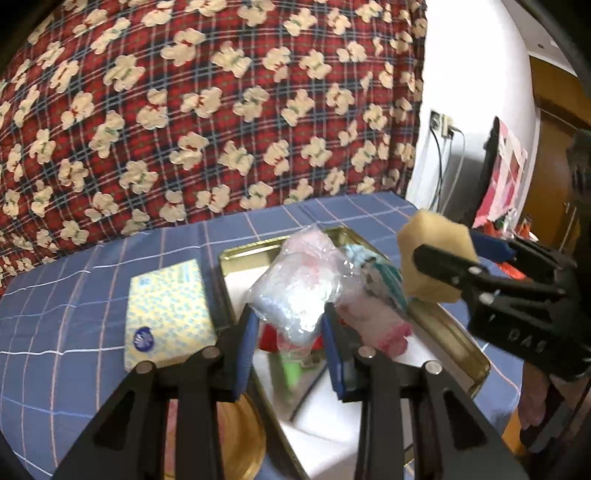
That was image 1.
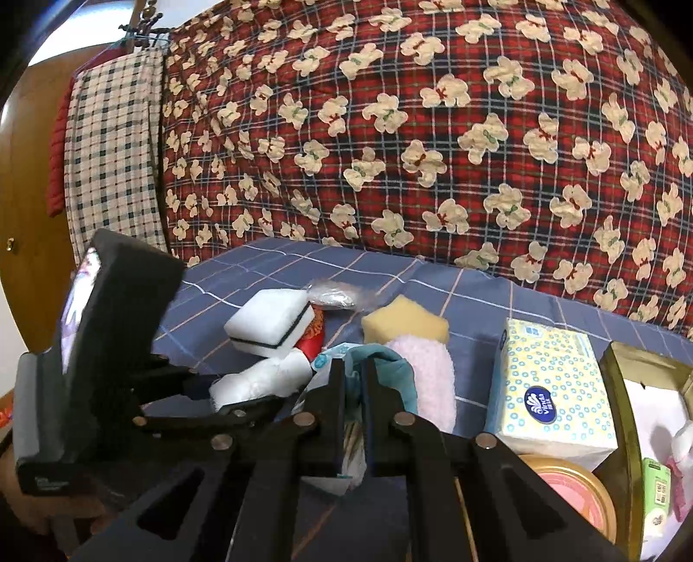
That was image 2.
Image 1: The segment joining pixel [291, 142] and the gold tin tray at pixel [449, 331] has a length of 443 mm.
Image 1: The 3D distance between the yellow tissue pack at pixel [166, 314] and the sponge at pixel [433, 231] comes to 234 mm.
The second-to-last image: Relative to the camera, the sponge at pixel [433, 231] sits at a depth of 135 mm.
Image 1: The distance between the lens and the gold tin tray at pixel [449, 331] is 185 mm.
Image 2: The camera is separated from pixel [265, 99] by 417 mm.
